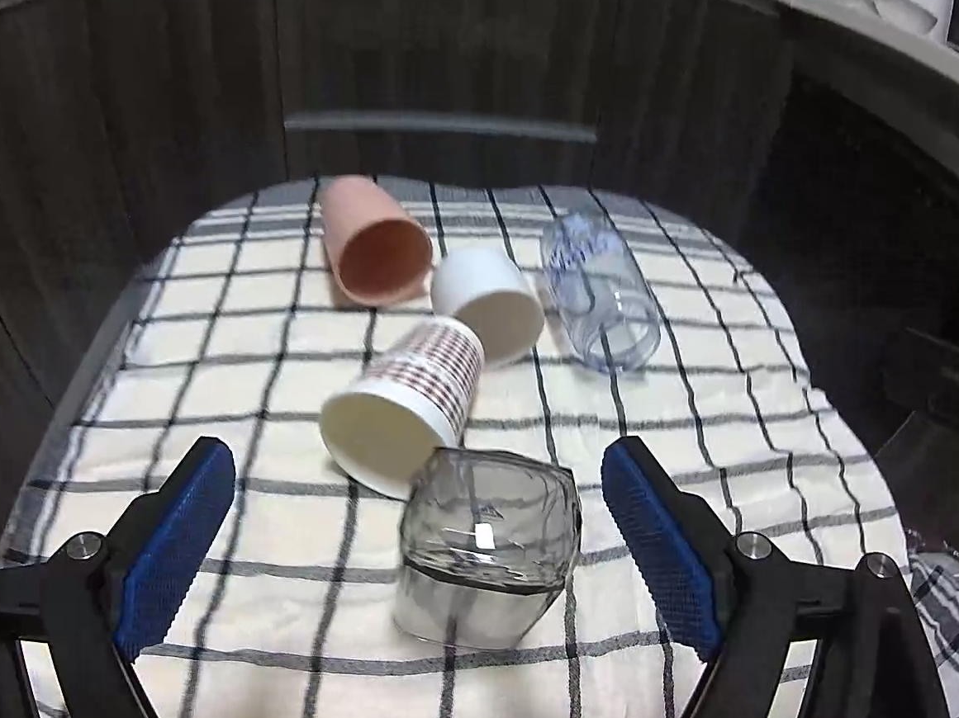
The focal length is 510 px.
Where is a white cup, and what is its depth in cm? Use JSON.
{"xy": [476, 286], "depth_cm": 30.7}
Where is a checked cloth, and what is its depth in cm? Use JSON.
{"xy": [283, 682], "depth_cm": 17.6}
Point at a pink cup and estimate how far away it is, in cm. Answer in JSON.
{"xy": [380, 253], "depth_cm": 39.0}
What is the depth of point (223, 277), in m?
0.40
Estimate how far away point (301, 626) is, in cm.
19.9
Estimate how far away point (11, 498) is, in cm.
56.5
